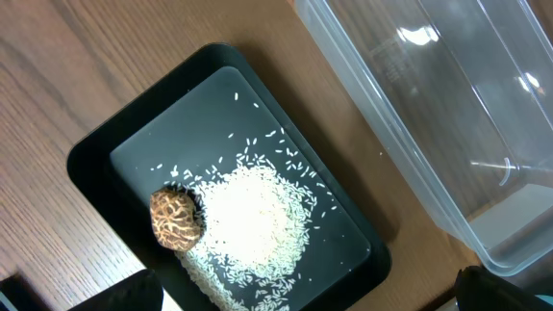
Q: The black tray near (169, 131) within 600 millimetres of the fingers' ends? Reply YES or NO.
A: YES
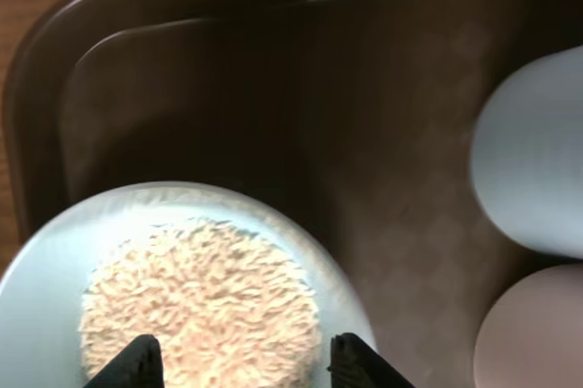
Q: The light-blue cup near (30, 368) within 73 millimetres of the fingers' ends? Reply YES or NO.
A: NO
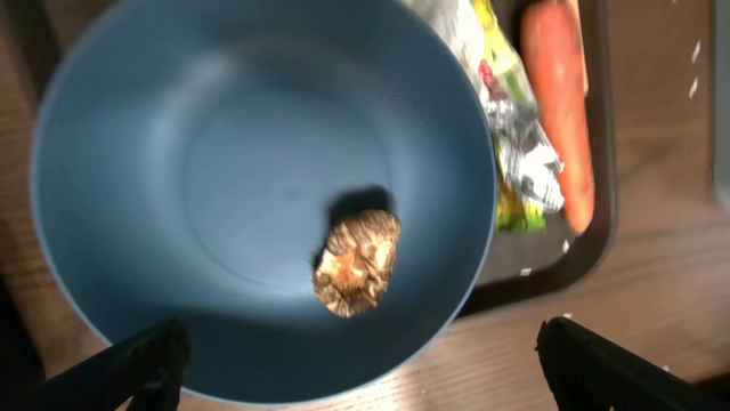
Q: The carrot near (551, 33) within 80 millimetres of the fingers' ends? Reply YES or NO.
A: NO
